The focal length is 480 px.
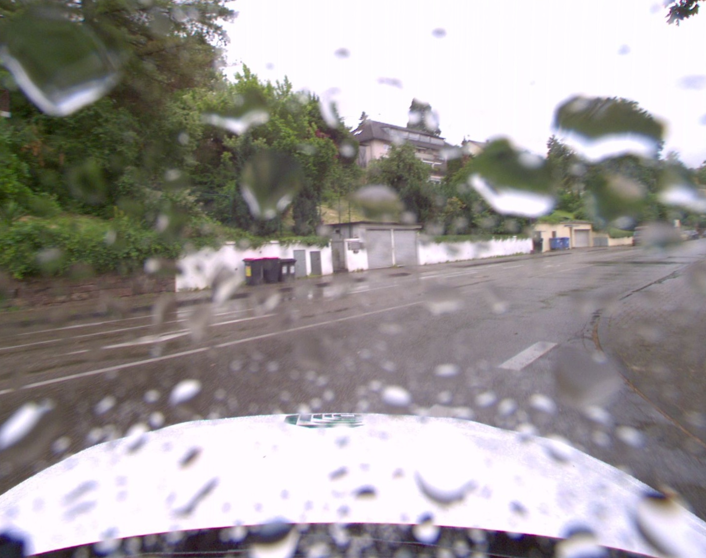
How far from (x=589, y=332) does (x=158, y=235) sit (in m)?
12.9

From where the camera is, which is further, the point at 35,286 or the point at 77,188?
the point at 77,188

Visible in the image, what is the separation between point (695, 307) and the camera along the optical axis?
8.77 m

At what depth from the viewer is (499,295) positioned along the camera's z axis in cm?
1152

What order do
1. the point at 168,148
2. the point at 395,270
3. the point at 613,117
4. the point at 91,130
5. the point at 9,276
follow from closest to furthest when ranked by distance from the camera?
the point at 9,276, the point at 91,130, the point at 395,270, the point at 168,148, the point at 613,117

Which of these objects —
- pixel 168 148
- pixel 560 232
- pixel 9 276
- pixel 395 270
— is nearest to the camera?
pixel 9 276

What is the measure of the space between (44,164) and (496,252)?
30.8m

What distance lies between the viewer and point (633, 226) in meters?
71.7

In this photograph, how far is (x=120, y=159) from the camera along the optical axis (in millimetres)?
17571

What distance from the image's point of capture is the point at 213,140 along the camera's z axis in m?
35.6

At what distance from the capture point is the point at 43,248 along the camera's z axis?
1235 centimetres

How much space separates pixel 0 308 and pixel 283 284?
868 cm

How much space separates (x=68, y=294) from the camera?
43.2 ft

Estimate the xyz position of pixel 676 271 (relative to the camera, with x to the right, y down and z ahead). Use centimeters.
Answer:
(1116, -35, 1764)

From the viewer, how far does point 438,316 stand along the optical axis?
900 cm

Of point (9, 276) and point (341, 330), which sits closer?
point (341, 330)

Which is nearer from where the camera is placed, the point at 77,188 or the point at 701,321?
the point at 701,321

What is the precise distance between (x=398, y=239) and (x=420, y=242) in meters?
2.13

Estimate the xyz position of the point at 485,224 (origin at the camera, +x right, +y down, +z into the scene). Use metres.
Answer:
(9.82, -4.15, 36.57)

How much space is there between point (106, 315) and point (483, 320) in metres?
9.37

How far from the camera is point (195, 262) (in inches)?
660

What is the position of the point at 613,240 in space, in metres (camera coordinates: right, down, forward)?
(32.17, -5.04, 61.98)

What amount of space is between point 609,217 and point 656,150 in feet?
75.1
